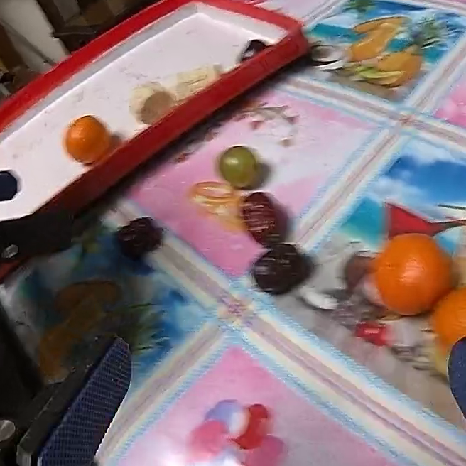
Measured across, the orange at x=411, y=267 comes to 3 cm.
